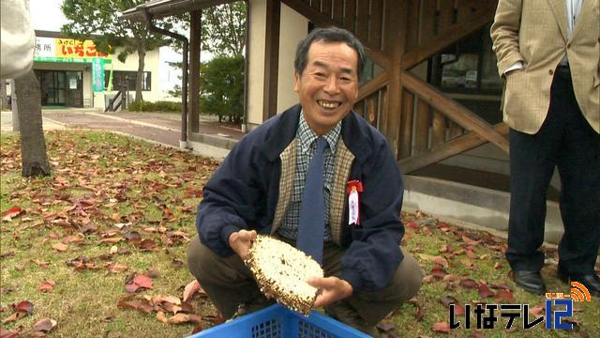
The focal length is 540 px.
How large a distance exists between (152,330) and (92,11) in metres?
25.1

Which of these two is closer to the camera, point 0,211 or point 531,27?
point 531,27

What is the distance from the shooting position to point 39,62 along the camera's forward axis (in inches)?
1175

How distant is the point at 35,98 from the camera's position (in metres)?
6.89

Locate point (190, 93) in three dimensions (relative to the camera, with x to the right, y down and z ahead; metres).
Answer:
(-1.92, -1.32, 9.51)

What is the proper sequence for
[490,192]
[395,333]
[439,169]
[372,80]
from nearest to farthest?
[395,333] < [490,192] < [372,80] < [439,169]

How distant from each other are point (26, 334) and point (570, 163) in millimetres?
3160

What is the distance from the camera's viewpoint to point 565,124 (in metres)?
3.16

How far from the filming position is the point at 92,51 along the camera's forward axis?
1198 inches

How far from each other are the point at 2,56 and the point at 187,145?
8.56 metres

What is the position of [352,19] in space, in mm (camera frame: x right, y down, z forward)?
(590, -1665, 6031)

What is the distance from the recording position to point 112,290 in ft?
10.7

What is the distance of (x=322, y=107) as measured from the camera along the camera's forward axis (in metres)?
2.21

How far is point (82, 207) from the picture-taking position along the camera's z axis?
514 cm

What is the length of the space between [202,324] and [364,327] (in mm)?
919

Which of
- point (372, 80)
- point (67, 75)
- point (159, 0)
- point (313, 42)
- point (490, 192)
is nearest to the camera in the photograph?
point (313, 42)

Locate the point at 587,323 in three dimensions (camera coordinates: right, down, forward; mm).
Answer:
(1562, 838, 2945)

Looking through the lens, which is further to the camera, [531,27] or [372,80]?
[372,80]

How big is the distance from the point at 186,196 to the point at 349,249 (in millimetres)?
3885

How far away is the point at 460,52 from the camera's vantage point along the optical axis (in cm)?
725

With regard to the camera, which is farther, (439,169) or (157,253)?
(439,169)

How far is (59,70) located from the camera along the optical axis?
31750 mm

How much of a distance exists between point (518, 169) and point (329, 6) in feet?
12.1
